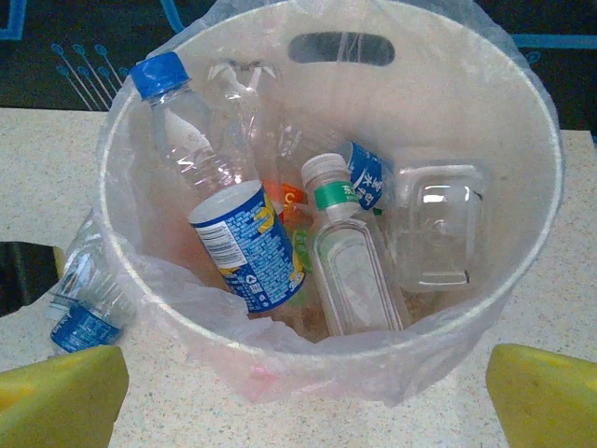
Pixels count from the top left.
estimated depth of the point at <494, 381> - 3.6 inches
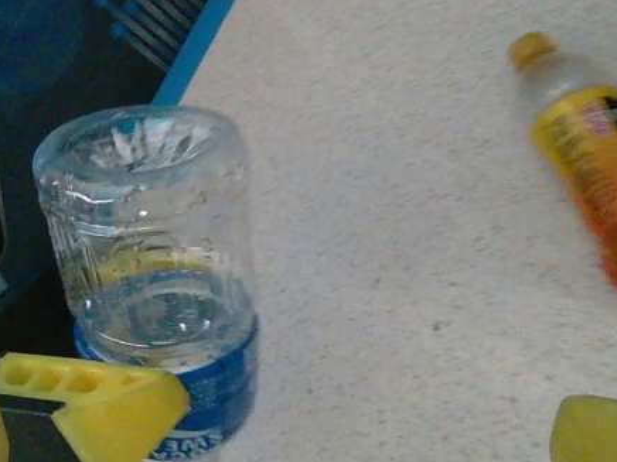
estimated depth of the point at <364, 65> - 22.2 inches
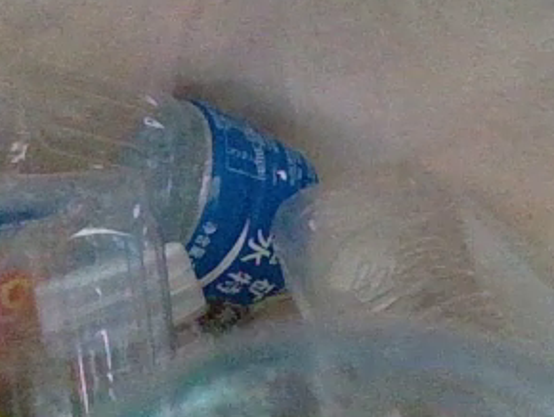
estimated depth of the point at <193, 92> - 9.3 inches
